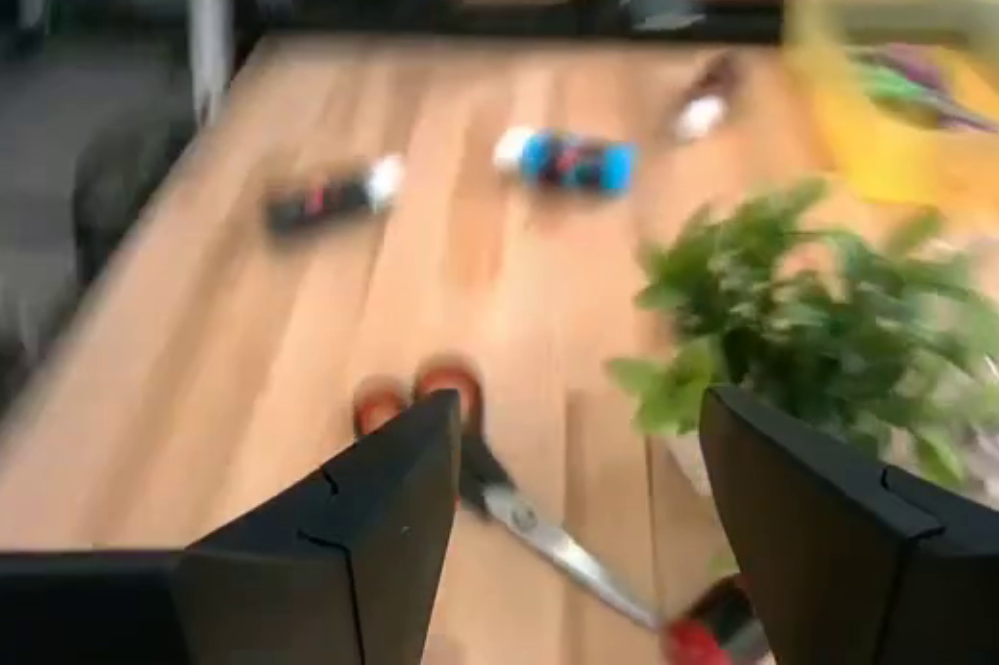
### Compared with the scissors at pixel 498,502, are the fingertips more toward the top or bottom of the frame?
top

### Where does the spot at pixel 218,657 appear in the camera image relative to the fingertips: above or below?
below

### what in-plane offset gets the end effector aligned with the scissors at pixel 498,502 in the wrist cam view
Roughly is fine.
left: 3 cm; down: 15 cm

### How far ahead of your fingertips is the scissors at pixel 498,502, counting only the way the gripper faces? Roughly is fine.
17 cm

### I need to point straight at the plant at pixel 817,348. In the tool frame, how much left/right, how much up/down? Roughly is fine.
right: 9 cm; down: 4 cm

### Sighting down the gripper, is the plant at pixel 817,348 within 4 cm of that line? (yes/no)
no

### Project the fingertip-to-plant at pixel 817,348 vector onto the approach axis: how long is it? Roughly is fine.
11 cm

